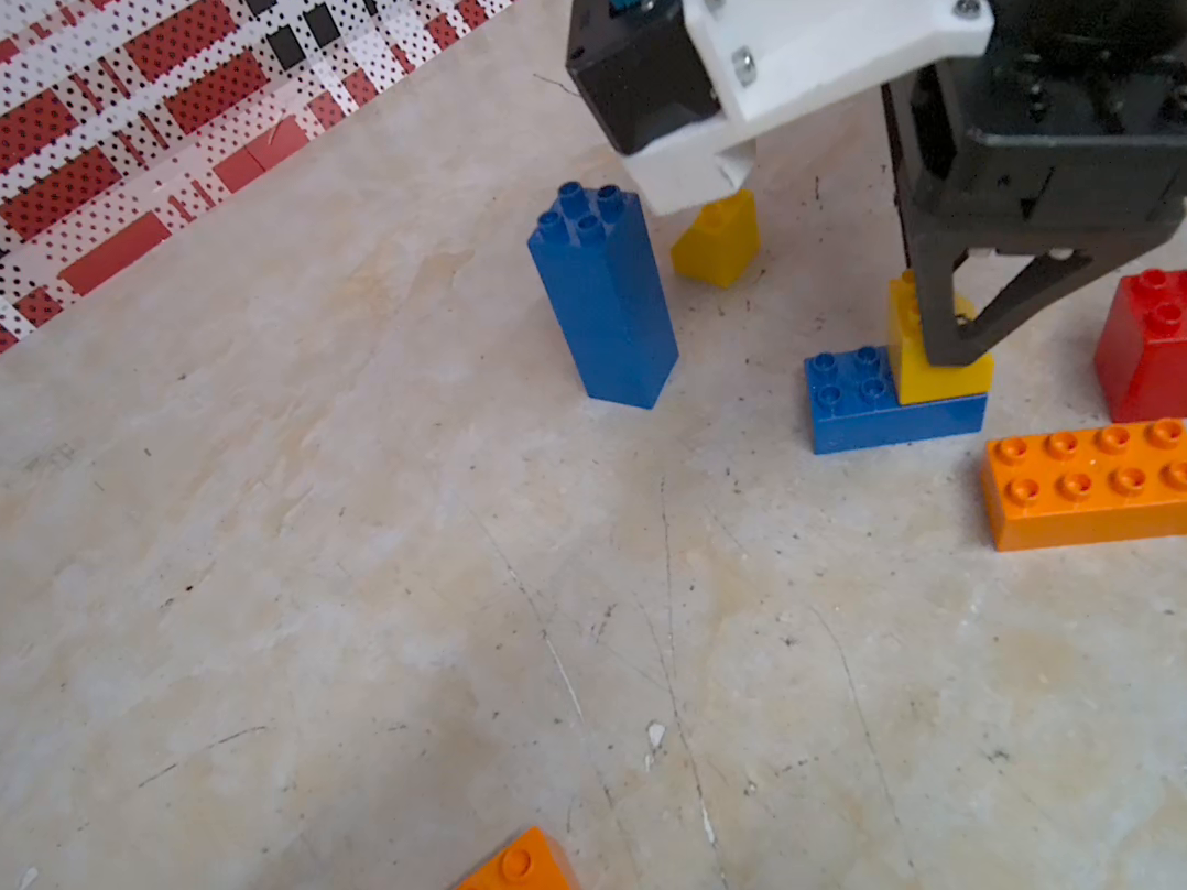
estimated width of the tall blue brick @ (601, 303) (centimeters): 4
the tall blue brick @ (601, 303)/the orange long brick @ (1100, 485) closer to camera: orange long brick
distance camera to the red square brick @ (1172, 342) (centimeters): 24
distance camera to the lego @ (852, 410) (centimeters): 27
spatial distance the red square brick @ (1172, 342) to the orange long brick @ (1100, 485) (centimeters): 5
